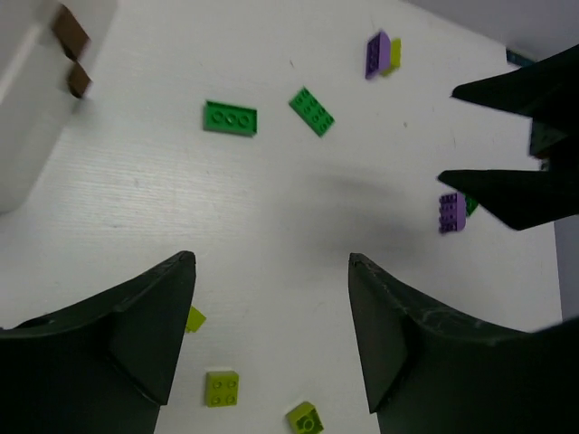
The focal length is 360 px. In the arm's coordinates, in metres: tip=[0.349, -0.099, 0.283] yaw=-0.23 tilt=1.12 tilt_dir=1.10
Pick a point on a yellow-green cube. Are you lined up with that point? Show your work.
Yellow-green cube: at (222, 386)
Where the gripper would land if it went straight down: (167, 274)
Gap right in the image ≈ 0.062 m
Gap up in the image ≈ -0.118 m
Image right, in the arm's axes = (cos(yaw), sin(yaw)) = (cos(-0.23), sin(-0.23)) = (0.974, -0.228)
Image up, in the arm's axes = (-sin(yaw), cos(yaw)) = (0.228, 0.974)
Move = gap right * image right + gap up * image up = 0.062 * (0.974, -0.228) + (-0.118) * (0.228, 0.974) = (0.033, -0.129) m
Target = tip + move = (0.349, -0.099) + (0.033, -0.129) = (0.382, -0.228) m
Distance to move = sqrt(0.033^2 + (-0.129)^2) = 0.133 m
Lined up (within 0.02 m)? 0.133 >= 0.02, so no
